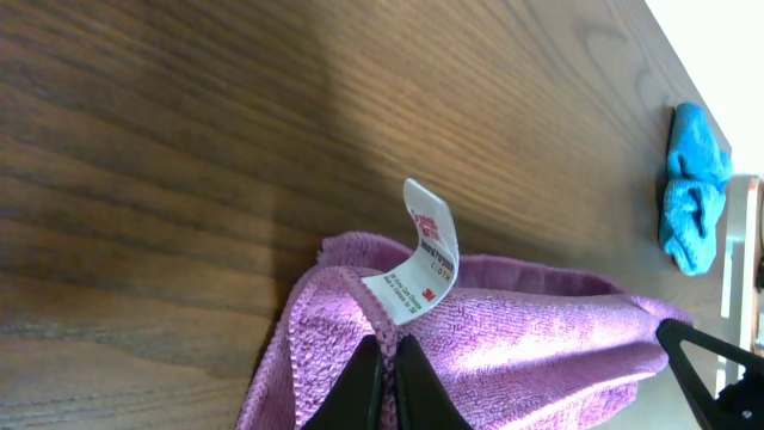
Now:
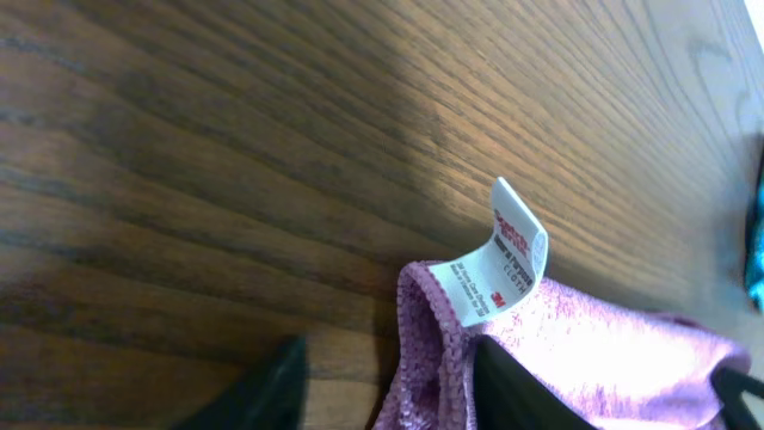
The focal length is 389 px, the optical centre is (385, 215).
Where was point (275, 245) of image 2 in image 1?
[150, 198]
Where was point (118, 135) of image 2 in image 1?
out of view
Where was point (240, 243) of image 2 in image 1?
[118, 195]
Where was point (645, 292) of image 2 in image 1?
[545, 247]
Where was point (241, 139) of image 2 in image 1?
[112, 112]
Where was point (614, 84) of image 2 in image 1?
[492, 63]
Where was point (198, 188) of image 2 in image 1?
[75, 151]
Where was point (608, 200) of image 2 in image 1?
[494, 164]
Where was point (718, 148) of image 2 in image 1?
[618, 120]
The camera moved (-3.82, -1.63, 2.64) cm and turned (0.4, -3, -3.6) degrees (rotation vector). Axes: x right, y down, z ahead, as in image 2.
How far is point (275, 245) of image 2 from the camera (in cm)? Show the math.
In image 1: (150, 198)
Lens distortion: small
With the camera's turn undone = (150, 198) rotated by (-0.4, 3, 3.6) degrees = (178, 188)
Shift in x = 178 - 275 = -97 px
Pixels from centre = 178 - 385 = -207 px
Depth = (focal length × move right - pixels from centre × move ahead) / shift = (389 × (-3.82) - (-207) × 2.64) / (-97) = (-1485.98 - (-546.48)) / (-97) = -939.5 / (-97) = 9.7 cm
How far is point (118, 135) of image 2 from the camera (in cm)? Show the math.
In image 1: out of view, so can't triangulate
Depth ≈ 7.5 cm
